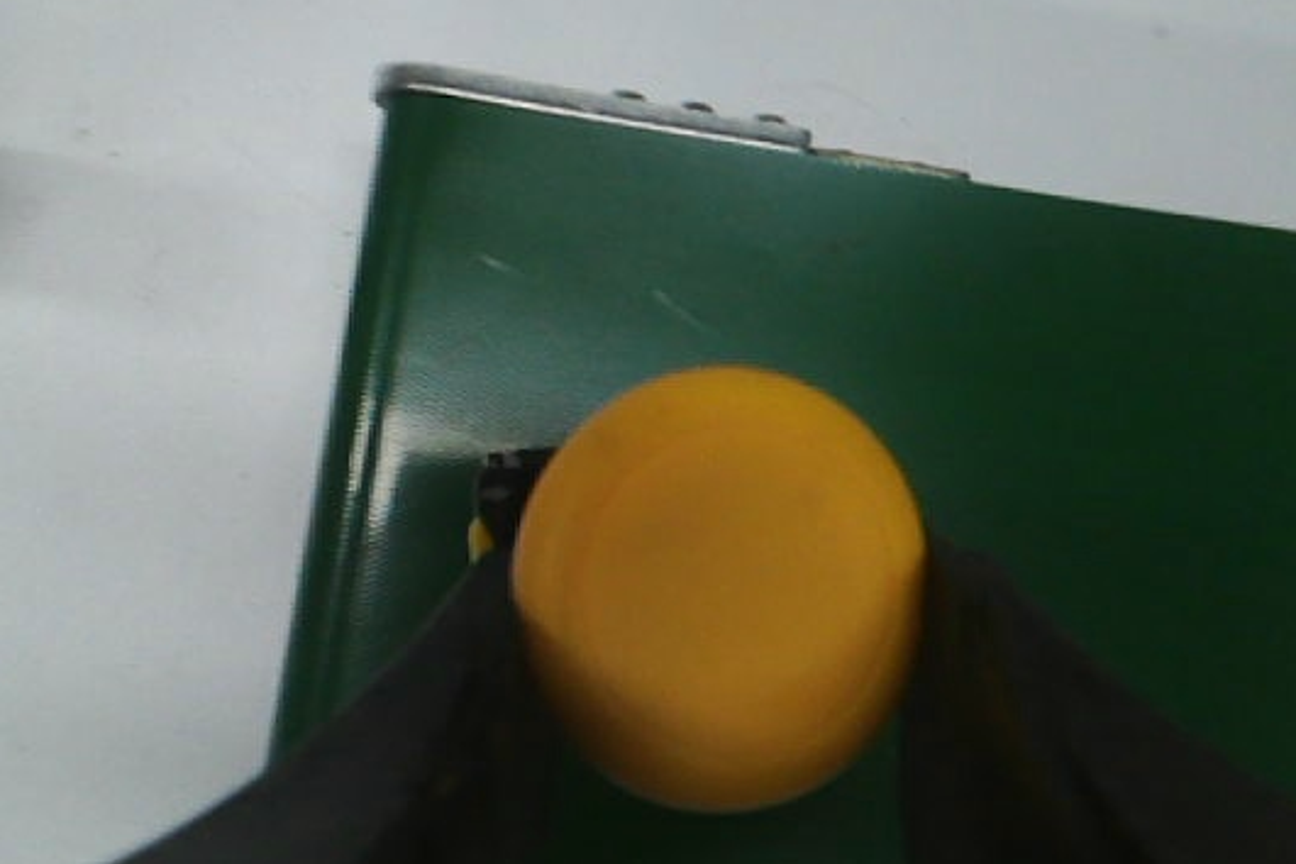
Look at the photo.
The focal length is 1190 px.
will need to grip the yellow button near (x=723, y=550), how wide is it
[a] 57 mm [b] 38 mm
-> b
